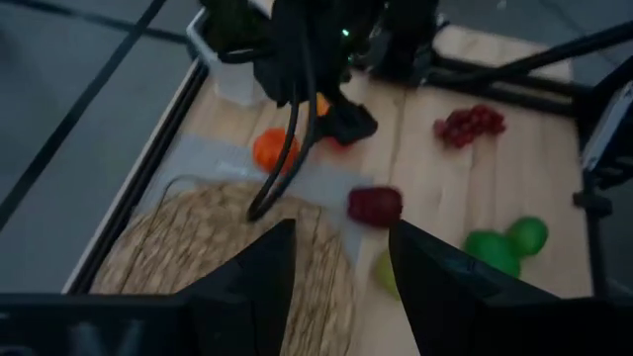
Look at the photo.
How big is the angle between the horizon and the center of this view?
Roughly 65 degrees
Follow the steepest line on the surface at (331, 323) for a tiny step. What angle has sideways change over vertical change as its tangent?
Roughly 89 degrees
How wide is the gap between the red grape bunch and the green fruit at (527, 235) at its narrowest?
Roughly 15 centimetres
